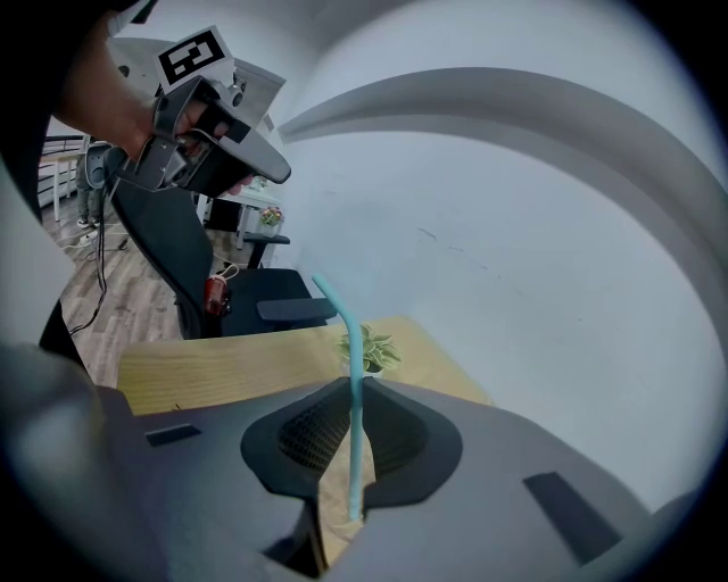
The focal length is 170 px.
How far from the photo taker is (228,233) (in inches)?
77.26

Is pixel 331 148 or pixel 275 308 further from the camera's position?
pixel 331 148

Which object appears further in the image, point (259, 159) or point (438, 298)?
point (438, 298)

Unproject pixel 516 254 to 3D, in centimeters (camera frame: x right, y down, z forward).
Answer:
(36.7, -8.9, 33.1)

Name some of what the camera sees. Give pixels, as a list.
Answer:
- teal straw (355, 422)

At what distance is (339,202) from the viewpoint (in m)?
0.795

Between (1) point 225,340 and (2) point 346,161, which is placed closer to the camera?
(1) point 225,340

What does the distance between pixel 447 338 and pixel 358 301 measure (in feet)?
1.193

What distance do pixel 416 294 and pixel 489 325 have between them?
0.733ft

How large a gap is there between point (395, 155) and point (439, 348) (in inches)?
28.10

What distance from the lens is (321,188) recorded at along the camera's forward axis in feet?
3.019

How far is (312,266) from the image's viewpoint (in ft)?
3.114

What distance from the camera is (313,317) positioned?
48.5 centimetres

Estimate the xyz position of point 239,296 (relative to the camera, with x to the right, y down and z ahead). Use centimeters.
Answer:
(-56.1, 2.5, 67.0)

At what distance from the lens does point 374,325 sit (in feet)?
1.332

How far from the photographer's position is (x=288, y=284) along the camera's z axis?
0.904m

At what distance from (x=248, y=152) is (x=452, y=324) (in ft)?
1.721

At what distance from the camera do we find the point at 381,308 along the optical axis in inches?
23.96
